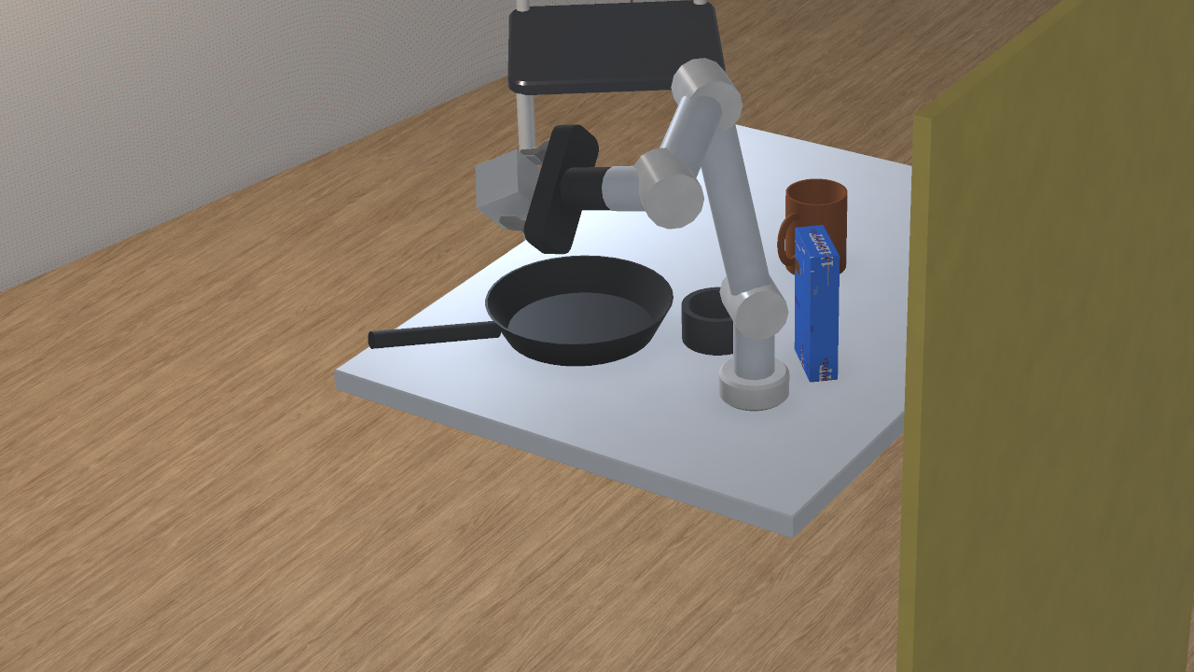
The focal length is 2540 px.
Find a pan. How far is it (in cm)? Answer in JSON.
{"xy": [562, 312], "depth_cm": 328.2}
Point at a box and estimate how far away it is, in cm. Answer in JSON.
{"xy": [816, 302], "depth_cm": 305.8}
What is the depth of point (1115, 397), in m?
3.19
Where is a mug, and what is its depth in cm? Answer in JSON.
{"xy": [813, 211], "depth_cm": 330.0}
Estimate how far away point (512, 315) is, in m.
3.28
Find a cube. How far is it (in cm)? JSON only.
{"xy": [506, 186], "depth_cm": 285.7}
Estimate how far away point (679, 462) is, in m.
2.96
